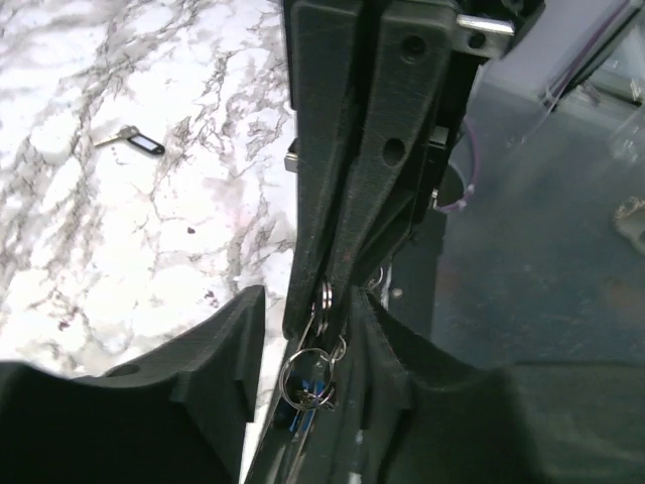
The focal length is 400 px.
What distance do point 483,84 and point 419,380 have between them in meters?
0.737

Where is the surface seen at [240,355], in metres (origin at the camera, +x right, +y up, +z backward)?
(-0.022, -0.028, -0.102)

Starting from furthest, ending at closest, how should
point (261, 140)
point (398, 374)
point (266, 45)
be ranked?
point (266, 45), point (261, 140), point (398, 374)

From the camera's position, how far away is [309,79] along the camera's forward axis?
135 mm

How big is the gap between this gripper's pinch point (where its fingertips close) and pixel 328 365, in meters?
0.028

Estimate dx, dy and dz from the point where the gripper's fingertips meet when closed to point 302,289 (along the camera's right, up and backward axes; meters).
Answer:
(-0.002, 0.002, -0.002)

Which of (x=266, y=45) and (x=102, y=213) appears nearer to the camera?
(x=102, y=213)

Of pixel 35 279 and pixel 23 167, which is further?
pixel 23 167

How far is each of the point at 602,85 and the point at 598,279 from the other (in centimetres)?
46.7

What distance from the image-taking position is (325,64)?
0.428ft

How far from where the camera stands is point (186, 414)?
0.064 m

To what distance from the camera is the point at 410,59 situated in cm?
12.2

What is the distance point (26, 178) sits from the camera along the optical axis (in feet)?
1.404

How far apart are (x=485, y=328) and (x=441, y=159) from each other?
1.182 feet

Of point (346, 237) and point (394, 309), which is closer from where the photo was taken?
point (346, 237)

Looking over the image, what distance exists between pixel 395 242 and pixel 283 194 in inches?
12.81

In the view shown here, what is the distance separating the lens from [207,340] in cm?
9.2

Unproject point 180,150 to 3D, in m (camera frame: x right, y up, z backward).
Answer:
(-0.180, 0.119, -0.488)

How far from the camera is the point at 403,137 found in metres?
0.134

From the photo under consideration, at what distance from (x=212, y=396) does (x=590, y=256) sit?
0.626 metres

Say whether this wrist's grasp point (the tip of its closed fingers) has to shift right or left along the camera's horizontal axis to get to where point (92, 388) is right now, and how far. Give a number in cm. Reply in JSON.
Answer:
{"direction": "left", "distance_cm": 1.8}

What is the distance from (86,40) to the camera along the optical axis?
535 millimetres

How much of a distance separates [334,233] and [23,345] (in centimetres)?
35.8

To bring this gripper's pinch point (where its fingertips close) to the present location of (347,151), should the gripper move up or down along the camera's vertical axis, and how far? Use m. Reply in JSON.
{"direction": "up", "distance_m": 0.054}

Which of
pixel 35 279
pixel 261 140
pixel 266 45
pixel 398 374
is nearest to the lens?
pixel 398 374

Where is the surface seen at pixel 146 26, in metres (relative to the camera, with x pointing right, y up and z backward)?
(-0.262, 0.322, -0.572)

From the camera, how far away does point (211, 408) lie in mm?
77
